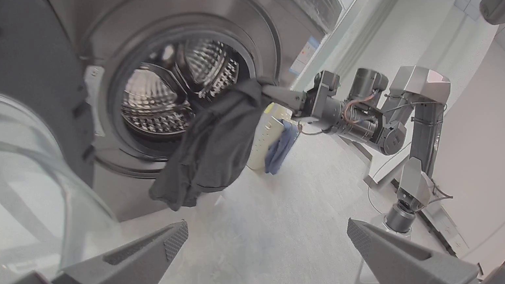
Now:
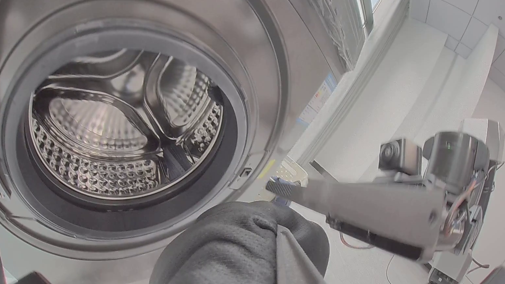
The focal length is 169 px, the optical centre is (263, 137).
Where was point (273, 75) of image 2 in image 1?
[269, 43]
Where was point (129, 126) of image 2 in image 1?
[163, 86]
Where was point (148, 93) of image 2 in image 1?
[178, 59]
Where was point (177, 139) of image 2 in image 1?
[200, 93]
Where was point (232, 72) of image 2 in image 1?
[244, 45]
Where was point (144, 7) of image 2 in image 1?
[199, 19]
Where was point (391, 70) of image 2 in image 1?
[397, 25]
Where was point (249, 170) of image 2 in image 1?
hidden
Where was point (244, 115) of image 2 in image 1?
[252, 68]
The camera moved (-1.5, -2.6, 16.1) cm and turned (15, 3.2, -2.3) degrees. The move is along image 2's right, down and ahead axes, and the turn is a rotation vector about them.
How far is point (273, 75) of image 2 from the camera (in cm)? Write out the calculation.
In image 1: (269, 43)
Lens distortion: too large to triangulate
Depth by eye ~ 22.0 cm
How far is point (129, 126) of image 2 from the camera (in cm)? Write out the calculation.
In image 1: (163, 86)
Lens distortion: too large to triangulate
Depth by eye ~ 39.8 cm
